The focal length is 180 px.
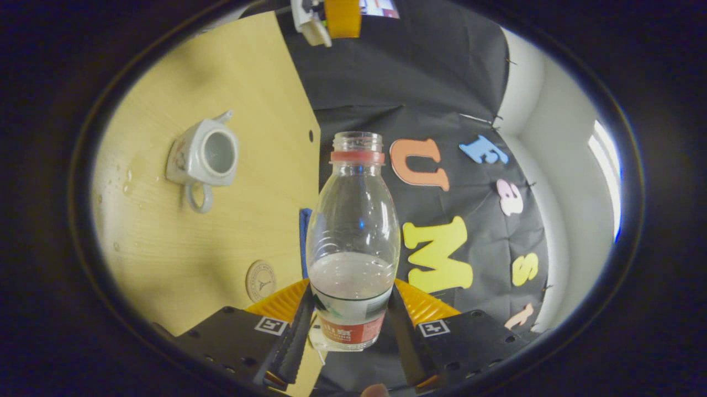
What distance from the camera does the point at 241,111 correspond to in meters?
0.266

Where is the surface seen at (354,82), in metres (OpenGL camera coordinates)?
(-0.006, 0.795, -0.810)

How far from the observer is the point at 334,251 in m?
0.095

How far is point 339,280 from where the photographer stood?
0.094 m

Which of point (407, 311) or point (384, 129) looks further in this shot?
point (384, 129)

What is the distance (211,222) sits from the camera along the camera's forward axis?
0.199 metres

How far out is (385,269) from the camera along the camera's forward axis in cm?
9.9

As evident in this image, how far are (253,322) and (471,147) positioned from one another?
50.97 inches

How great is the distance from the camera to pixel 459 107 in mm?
990

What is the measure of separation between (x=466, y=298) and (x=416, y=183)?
64.6 centimetres

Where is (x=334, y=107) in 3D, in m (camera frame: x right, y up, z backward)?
(-0.128, 0.689, -0.968)

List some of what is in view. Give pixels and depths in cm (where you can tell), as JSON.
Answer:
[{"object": "whole teapot", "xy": [201, 160]}, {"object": "counter", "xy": [248, 110]}, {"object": "bottle", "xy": [353, 242], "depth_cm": 9.3}, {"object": "coaster", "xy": [260, 280], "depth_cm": 28.2}]

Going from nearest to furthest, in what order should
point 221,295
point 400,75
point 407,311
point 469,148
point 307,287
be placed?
1. point 407,311
2. point 307,287
3. point 221,295
4. point 400,75
5. point 469,148

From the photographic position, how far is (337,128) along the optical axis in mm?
942

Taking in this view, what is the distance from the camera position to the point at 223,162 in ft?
0.473

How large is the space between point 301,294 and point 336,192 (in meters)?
0.085

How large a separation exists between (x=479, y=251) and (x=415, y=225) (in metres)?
0.359

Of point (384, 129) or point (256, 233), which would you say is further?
point (384, 129)
